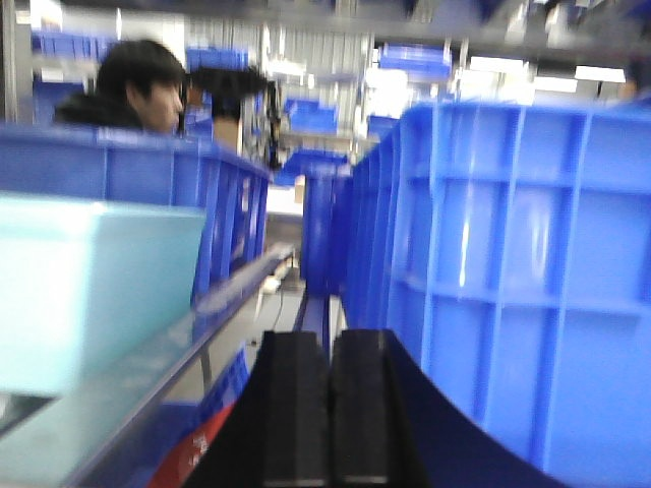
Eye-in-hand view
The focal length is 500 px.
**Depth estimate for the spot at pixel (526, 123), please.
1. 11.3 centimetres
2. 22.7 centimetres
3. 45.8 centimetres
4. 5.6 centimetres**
2. 22.7 centimetres

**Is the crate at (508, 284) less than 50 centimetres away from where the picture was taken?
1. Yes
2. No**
1. Yes

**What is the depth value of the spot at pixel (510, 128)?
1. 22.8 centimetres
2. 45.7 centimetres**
1. 22.8 centimetres

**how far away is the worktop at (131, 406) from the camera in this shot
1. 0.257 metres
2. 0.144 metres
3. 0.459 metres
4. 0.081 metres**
1. 0.257 metres

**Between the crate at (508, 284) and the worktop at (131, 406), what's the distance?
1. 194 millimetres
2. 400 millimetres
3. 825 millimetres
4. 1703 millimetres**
1. 194 millimetres

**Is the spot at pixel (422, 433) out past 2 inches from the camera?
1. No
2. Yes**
2. Yes

